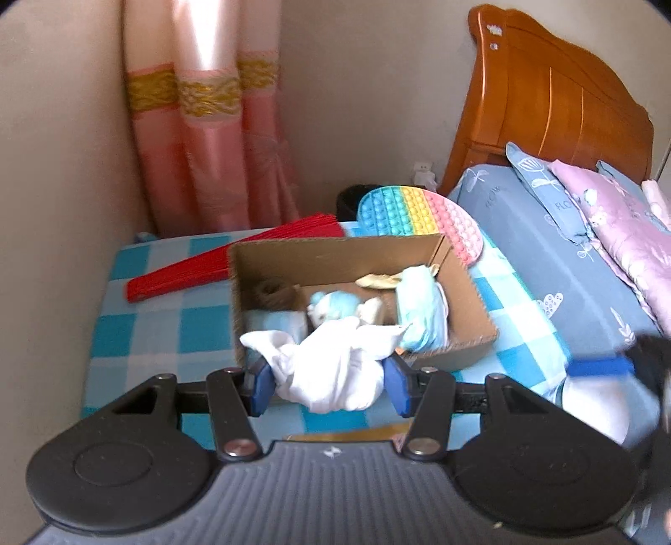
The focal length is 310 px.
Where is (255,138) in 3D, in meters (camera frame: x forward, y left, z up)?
(0.468, 0.125, 0.236)

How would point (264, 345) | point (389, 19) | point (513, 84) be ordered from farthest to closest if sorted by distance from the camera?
point (513, 84) → point (389, 19) → point (264, 345)

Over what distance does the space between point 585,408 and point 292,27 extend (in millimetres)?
1044

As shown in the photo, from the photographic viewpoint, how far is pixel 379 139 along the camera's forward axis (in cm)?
103.3

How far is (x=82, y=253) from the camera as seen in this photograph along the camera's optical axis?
0.261 metres

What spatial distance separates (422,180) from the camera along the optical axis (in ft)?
3.835

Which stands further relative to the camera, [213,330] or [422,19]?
[422,19]

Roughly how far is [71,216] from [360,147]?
98.3 cm

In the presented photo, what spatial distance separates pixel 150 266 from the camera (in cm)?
34.3

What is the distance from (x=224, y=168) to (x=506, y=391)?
0.418 m

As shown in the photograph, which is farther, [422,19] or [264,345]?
[422,19]

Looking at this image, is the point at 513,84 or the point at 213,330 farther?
the point at 513,84

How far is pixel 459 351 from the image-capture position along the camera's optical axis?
9.51 inches

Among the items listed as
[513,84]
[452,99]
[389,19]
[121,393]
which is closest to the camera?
[121,393]

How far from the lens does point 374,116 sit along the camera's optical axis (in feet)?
3.163

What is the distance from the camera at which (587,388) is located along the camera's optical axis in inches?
7.96

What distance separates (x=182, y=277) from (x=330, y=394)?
0.261 meters

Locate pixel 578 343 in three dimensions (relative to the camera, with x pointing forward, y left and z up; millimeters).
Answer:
(566, -596, -148)

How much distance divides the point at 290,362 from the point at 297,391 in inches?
0.55

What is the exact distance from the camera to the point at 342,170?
3.615 feet

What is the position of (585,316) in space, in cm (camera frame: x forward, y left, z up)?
(55.0, -59.8, -8.3)

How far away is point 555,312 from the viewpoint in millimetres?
642

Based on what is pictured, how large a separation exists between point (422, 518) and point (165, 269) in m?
0.360
